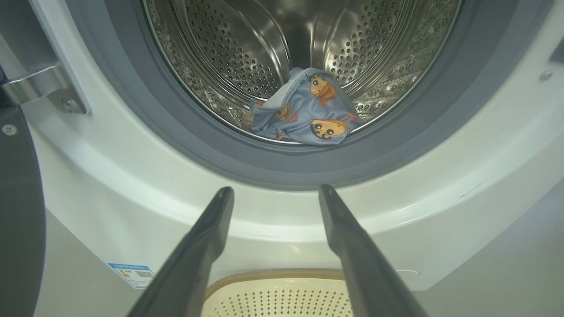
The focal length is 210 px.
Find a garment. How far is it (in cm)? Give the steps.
Pixel: (308, 116)
Edges: (273, 139), (340, 87)
Size in the image = sqrt((340 - 273)**2 + (139 - 87)**2) = 85 px
Physical size ~ 12.0 cm
Distance from the camera = focal length * physical size / size in the image = 210 * 12.0 / 85 = 29.6 cm
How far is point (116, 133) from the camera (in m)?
0.18
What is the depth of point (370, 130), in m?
0.25
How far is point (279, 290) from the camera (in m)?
0.33
